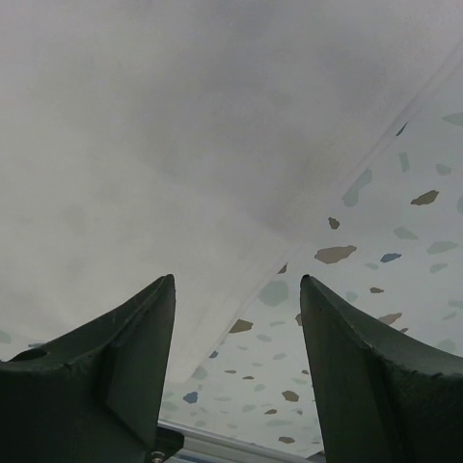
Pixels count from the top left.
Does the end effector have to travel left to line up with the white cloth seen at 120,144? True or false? True.
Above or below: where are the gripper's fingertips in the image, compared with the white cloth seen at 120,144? Below.
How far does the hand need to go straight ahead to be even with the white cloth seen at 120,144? 60 mm.
